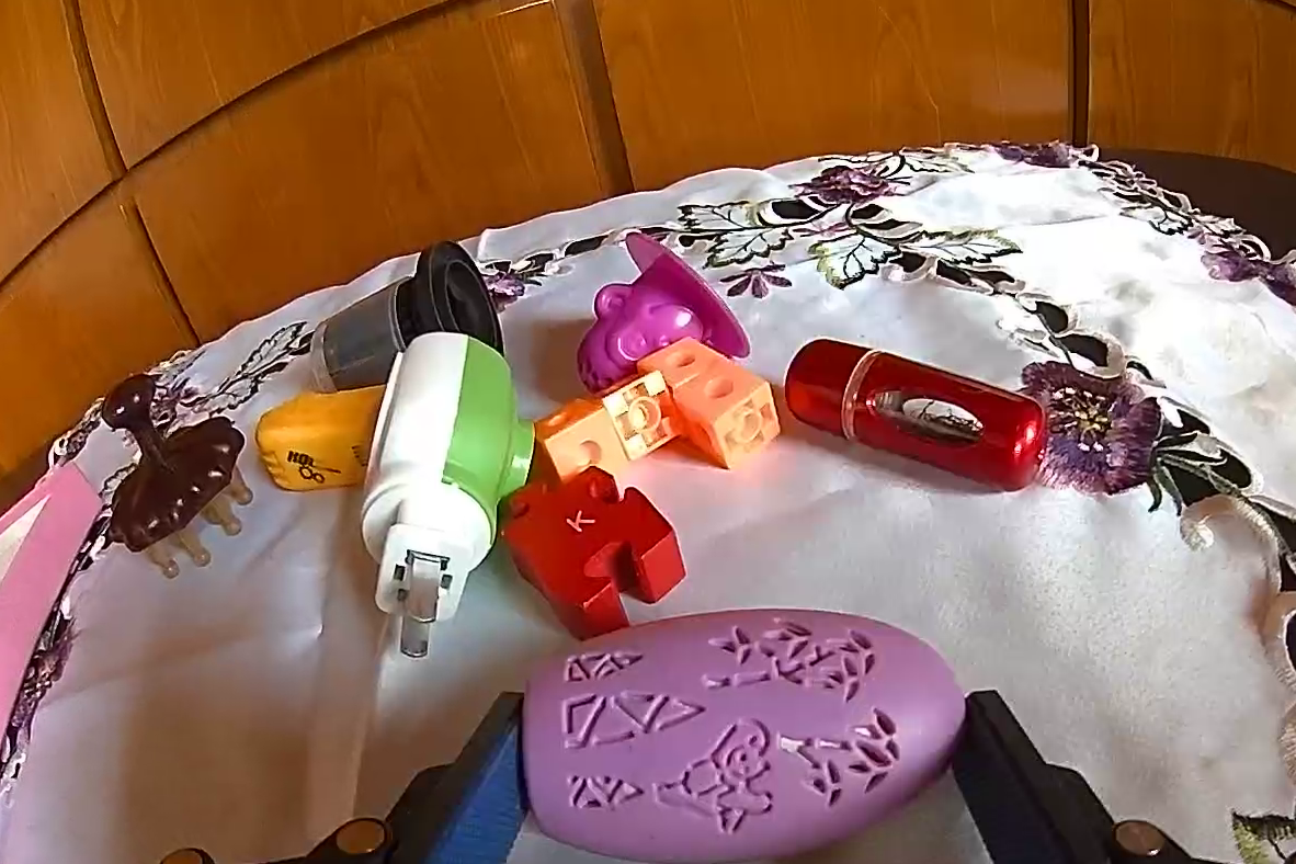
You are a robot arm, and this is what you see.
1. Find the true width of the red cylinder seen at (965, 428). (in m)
0.024 meters
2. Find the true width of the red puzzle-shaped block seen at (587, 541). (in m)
0.033 meters
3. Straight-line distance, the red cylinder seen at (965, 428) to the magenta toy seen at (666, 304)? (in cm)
9.8 centimeters
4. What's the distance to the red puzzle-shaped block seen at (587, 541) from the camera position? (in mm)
149 millimeters
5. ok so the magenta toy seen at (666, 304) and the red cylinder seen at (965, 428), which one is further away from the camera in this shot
the magenta toy
